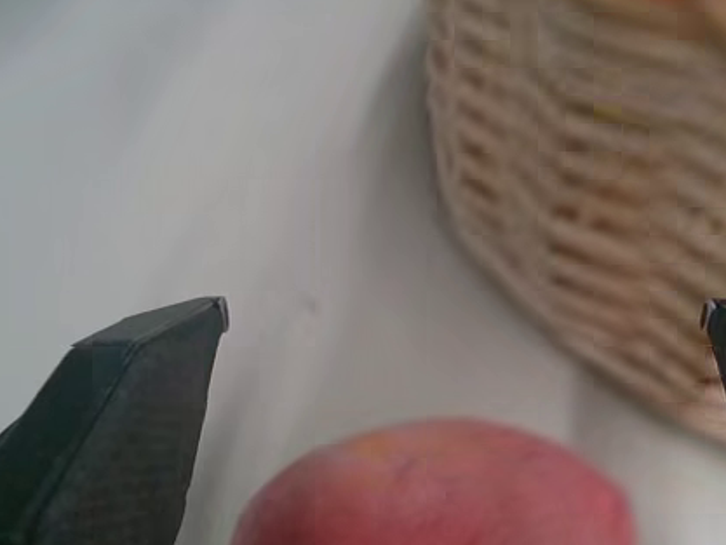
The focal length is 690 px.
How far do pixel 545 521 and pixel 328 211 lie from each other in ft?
0.425

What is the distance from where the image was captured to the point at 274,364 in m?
0.185

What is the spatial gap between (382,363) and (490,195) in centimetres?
5.2

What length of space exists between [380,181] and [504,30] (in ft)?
0.305

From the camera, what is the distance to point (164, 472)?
0.080m

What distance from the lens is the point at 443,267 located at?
0.198 metres

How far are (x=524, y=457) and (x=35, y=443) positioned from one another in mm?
80

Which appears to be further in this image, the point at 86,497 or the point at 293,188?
the point at 293,188

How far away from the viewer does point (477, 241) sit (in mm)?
191

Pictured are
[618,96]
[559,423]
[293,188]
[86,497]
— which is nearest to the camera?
[86,497]

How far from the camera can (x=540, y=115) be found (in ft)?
0.458

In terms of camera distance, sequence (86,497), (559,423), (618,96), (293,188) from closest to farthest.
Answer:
(86,497), (618,96), (559,423), (293,188)

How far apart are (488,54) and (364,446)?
0.271 feet

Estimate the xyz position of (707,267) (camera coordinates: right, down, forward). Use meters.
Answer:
(0.066, -0.001, 0.127)

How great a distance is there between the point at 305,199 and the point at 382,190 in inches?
0.96

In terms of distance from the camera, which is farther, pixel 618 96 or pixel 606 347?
pixel 606 347

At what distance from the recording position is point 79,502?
0.063m

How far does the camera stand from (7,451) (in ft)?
0.212

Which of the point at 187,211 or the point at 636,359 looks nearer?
the point at 636,359

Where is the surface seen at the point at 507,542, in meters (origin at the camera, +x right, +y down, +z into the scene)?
(0.022, 0.042, 0.105)

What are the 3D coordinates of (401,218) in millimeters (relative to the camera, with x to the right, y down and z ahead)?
(12, -17, 211)

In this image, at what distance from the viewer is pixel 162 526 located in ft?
0.260

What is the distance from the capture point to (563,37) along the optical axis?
121 mm
